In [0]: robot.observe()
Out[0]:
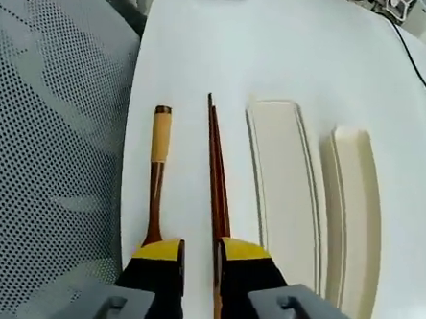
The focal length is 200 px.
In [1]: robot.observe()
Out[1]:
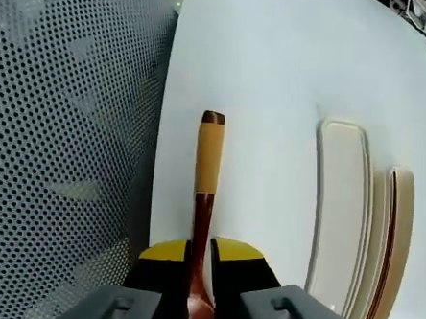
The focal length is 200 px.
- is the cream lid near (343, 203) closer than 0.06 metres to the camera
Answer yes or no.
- No
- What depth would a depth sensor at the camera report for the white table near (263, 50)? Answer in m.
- Approx. 0.159 metres
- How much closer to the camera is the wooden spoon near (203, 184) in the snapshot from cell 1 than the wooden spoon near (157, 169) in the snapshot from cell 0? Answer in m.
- 0.034 metres
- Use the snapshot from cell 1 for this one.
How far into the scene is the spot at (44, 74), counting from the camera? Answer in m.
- Approx. 0.068 metres
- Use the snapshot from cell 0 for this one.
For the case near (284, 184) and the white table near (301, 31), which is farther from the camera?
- The white table
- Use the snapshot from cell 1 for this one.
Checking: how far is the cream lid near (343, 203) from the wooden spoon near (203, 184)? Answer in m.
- Approx. 0.114 metres
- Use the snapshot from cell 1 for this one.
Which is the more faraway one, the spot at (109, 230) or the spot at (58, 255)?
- The spot at (109, 230)
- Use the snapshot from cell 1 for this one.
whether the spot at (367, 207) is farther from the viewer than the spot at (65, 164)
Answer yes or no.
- Yes
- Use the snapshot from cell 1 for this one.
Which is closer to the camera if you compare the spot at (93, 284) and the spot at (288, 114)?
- The spot at (93, 284)
